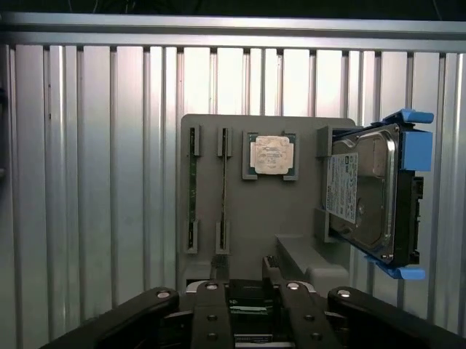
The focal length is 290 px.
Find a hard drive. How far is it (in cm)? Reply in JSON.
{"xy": [373, 196], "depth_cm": 21.8}
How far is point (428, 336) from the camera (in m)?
0.077
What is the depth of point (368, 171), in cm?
22.7
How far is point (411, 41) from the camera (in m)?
0.345
